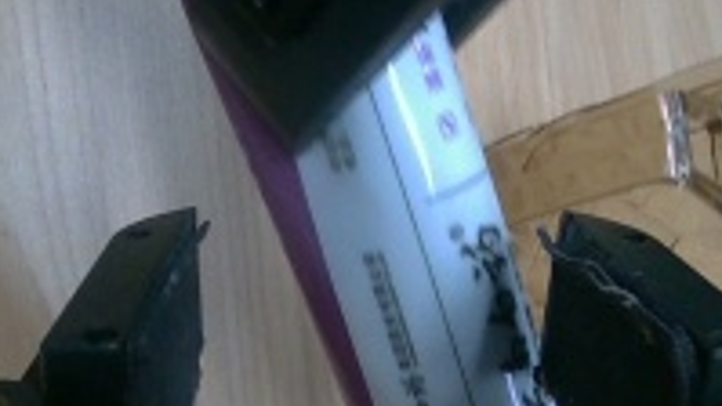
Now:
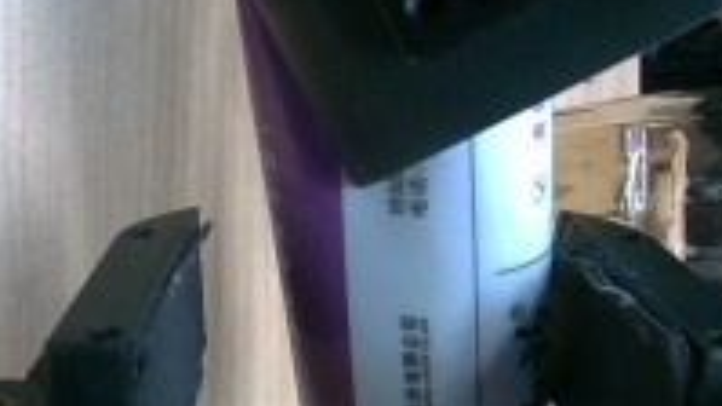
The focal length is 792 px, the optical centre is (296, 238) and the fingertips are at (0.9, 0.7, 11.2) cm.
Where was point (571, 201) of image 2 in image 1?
[600, 173]
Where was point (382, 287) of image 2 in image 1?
[341, 234]
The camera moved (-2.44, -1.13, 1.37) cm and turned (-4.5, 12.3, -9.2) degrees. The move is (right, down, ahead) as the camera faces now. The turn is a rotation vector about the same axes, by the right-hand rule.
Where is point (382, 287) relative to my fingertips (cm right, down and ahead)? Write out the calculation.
Same point in image 1: (341, 234)
Lens distortion: small
Without the rotation = (341, 234) rotated by (4.5, -12.3, 9.2) degrees = (176, 165)
Parallax in x = 176 − 382 = -206 px
Pixels from centre = 176 − 296 = -120 px
Depth = (focal length × move right − pixels from centre × move ahead) ÷ parallax = (792 × (-2.44) − (-120) × 1.37) ÷ (-206) = (-1932.48 − (-164.4)) ÷ (-206) = -1768.08 ÷ (-206) = 8.6 cm
Right of the camera = (x − centre x) × depth ÷ focal length = (382 − 296) × 8.6 ÷ 792 = 0.9 cm
Down from the camera = (y − centre y) × depth ÷ focal length = (287 − 238) × 8.6 ÷ 792 = 0.5 cm
From the fingertips = (right, down, depth) − fingertips = (0.9, 0.5, 8.6) − (0.9, 0.7, 11.2) = (0.0, -0.2, -2.6) cm
If I closed now, would that point be between the fingertips? yes
